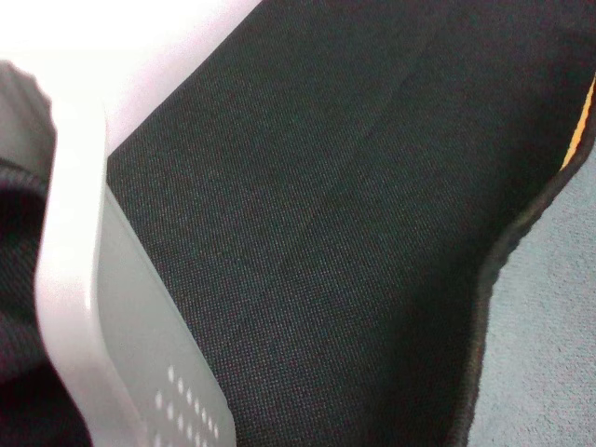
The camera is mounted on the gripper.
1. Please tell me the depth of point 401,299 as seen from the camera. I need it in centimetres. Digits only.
29.5
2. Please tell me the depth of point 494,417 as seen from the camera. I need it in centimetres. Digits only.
25.5
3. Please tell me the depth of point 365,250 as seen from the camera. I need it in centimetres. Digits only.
31.6
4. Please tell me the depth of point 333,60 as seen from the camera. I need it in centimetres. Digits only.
40.1
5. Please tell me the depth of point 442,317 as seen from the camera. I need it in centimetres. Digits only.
28.6
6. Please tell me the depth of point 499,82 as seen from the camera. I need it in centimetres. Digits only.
37.5
